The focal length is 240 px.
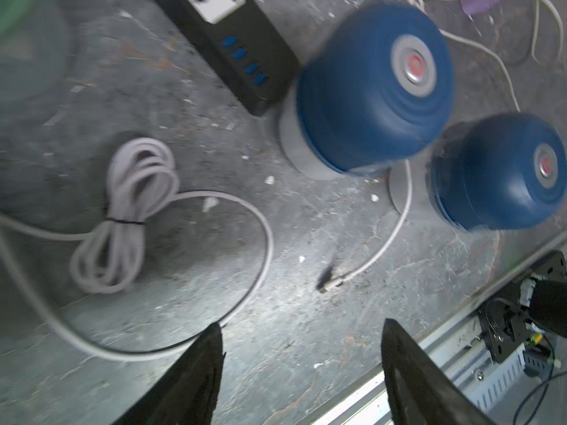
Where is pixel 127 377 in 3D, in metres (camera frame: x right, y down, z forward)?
(-0.104, 0.104, 0.175)

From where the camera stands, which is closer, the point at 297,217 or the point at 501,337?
the point at 297,217

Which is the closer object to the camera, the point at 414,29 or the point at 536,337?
the point at 414,29

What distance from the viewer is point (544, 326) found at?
0.276m

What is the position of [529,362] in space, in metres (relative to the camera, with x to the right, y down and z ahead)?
(0.336, 0.191, 0.303)

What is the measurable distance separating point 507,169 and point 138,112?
10.18 inches

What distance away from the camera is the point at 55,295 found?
0.540ft

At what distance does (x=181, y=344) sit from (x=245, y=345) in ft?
0.154

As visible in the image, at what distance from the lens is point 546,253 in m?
0.327

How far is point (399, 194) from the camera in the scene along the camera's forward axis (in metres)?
0.230

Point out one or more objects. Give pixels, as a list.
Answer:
- tied white cable coil (125,217)

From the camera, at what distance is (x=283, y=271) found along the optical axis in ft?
0.685

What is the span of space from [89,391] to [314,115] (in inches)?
8.59

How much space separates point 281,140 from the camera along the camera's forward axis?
0.203m

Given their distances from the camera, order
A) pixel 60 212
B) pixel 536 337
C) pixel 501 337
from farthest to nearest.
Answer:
1. pixel 536 337
2. pixel 501 337
3. pixel 60 212

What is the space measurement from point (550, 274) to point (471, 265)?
0.152 metres

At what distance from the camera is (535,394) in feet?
1.010

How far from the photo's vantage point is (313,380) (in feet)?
0.703
